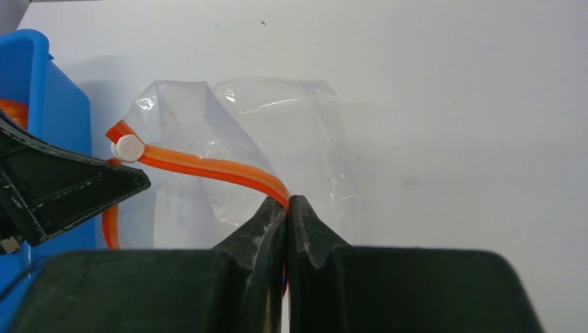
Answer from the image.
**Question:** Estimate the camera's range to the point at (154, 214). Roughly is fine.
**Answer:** 431 mm.

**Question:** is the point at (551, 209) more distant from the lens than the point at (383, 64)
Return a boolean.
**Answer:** False

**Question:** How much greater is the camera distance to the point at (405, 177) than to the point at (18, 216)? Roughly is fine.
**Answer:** 213 mm.

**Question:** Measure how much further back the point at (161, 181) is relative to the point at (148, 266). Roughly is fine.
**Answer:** 413 mm.

